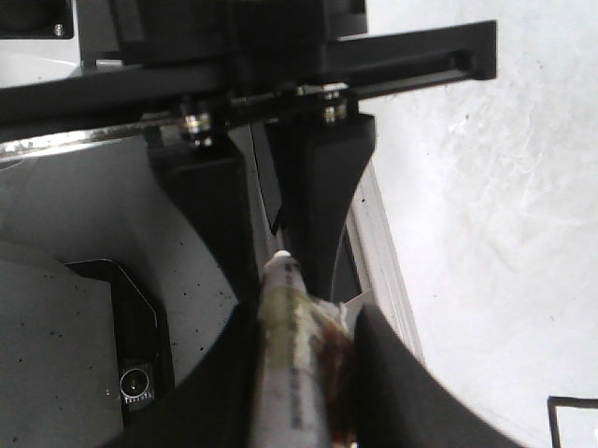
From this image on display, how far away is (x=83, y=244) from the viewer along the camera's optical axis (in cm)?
107.9

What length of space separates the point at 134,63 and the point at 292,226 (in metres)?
0.068

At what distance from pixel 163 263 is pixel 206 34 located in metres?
1.074

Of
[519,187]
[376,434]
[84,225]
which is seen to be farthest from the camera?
[84,225]

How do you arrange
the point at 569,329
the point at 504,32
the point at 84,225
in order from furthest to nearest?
the point at 84,225 → the point at 504,32 → the point at 569,329

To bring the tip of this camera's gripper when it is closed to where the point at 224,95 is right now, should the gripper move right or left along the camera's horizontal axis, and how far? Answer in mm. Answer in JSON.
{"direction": "left", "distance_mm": 20}

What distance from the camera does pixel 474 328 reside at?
0.798ft

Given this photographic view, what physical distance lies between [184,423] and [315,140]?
0.245ft

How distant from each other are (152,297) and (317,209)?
1024 millimetres

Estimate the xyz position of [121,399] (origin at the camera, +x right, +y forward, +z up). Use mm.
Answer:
(-304, 775, -312)

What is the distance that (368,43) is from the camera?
122mm

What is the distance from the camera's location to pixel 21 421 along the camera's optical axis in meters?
0.533

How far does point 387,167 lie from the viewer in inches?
11.39

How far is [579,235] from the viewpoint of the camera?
22.4 cm

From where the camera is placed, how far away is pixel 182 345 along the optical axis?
40.87 inches

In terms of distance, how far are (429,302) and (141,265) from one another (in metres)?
0.958

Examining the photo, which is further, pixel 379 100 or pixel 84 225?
pixel 84 225

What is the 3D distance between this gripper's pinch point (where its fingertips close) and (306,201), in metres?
0.037

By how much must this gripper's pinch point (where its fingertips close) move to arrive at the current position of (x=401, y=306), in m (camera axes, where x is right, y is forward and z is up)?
(0.057, 0.148, -0.022)

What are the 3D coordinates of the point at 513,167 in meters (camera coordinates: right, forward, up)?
(0.113, 0.247, 0.025)

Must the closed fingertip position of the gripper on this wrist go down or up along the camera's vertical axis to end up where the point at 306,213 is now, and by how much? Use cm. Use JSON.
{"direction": "up", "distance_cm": 3.2}

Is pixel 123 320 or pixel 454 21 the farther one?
pixel 123 320

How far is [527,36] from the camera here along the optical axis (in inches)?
10.05

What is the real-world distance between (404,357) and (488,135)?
0.204m

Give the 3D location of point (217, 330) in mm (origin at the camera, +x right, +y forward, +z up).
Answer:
(-200, 1072, -273)

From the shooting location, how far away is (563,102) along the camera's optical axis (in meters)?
0.239

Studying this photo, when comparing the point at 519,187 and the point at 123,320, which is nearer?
the point at 519,187
